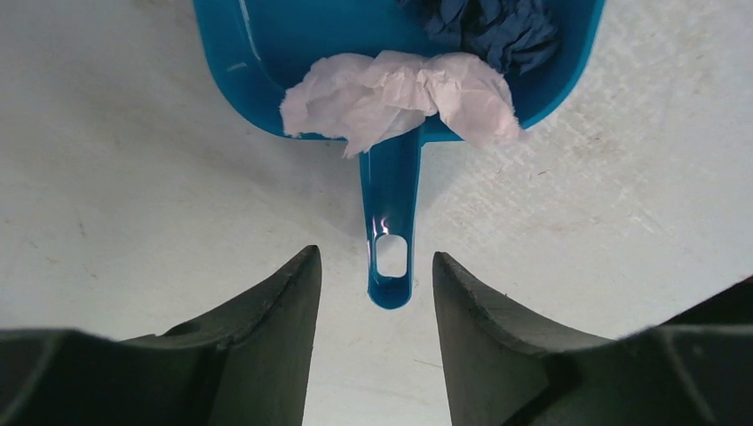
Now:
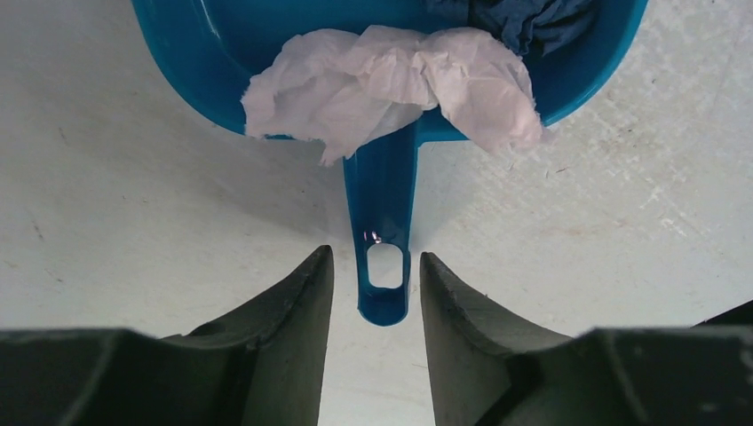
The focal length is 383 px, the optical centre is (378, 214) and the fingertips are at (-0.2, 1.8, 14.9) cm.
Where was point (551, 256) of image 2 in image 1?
[538, 251]
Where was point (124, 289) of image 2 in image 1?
[151, 284]
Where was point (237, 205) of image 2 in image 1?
[262, 204]
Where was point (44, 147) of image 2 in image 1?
[99, 152]
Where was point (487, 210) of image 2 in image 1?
[479, 209]
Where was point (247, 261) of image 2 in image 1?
[266, 256]
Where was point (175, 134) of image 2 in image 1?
[214, 140]
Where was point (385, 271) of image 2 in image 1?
[392, 262]
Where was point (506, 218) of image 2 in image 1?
[497, 216]
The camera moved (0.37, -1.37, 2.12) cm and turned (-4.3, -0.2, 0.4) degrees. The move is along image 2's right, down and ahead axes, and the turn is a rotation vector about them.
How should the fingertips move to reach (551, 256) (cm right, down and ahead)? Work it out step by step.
Same point in image 1: (538, 251)
Lens distortion: small
Corrected for the turn = (538, 251) rotated by (4.3, 0.2, -0.4) degrees = (539, 221)
Parallax in y = 221 - 256 = -35 px
Pixels from centre = 221 - 214 = 7 px
Depth = (focal length * move down - pixels from centre * move ahead) / parallax = (383 * (-1.37) - 7 * 2.12) / (-35) = (-524.71 - 14.84) / (-35) = -539.55 / (-35) = 15.4 cm
Right of the camera = (x - centre x) * depth / focal length = (551 - 378) * 15.4 / 383 = 7.0 cm
Down from the camera = (y - centre y) * depth / focal length = (256 - 214) * 15.4 / 383 = 1.7 cm
Offset = (right, down, depth) - fingertips = (7.0, 1.7, 15.4) - (-0.2, 1.8, 14.9) = (7.2, -0.1, 0.5) cm
Between the fingers? no
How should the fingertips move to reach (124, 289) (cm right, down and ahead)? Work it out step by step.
Same point in image 1: (151, 284)
Lens distortion: small
Corrected for the turn = (151, 284) rotated by (4.3, 0.2, -0.4) degrees = (156, 256)
Parallax in y = 256 - 289 = -33 px
Pixels from centre = 256 - 214 = 42 px
Depth = (focal length * move down - pixels from centre * move ahead) / parallax = (383 * (-1.37) - 42 * 2.12) / (-33) = (-524.71 - 89.04) / (-33) = -613.75 / (-33) = 18.6 cm
Right of the camera ≈ -12.5 cm
Down from the camera ≈ 3.7 cm
Offset = (right, down, depth) - fingertips = (-12.5, 3.7, 18.6) - (-0.2, 1.8, 14.9) = (-12.3, 1.9, 3.7) cm
Between the fingers? no
